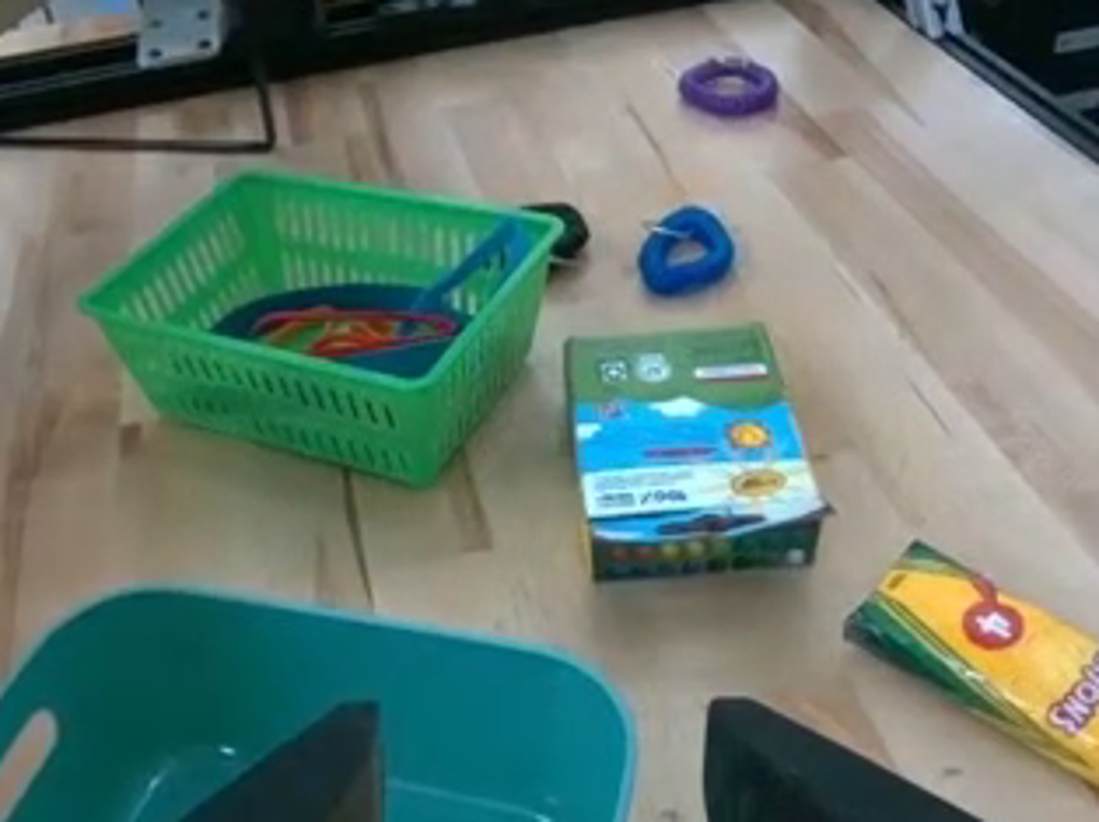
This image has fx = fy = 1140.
Is the teal plastic bin seen at (183, 676) to the right of the crayon box seen at (698, 491) or to the left of it, in the image?
Answer: left
In the image, going from the crayon box seen at (698, 491) to the teal plastic bin seen at (183, 676), is the direction up or down?
Answer: down
Would a 20 cm gap between the fingers be wide enough for the crayon box seen at (698, 491)? Answer yes or no.
Answer: yes
